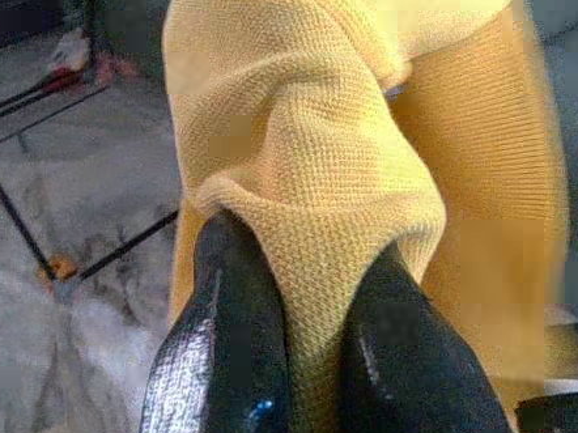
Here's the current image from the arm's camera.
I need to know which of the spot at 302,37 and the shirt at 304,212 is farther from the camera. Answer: the spot at 302,37
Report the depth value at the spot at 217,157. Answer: around 105 millimeters
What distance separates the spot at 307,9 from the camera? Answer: around 95 millimeters
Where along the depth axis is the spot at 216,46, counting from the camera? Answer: around 109 millimeters
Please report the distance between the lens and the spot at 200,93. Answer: around 109 millimeters
